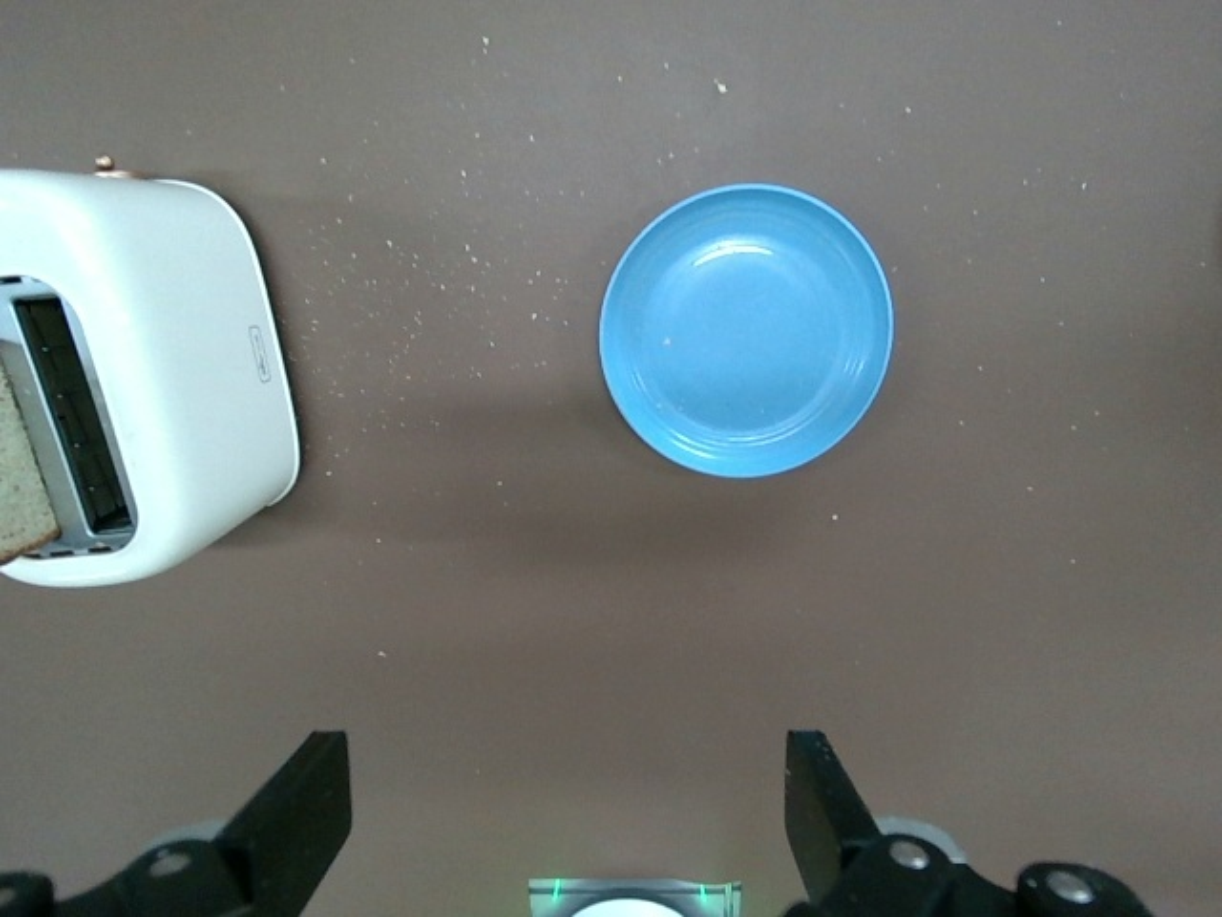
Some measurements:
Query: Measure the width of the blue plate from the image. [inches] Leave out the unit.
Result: 7.8
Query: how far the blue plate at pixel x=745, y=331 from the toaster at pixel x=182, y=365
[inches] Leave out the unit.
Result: 13.8
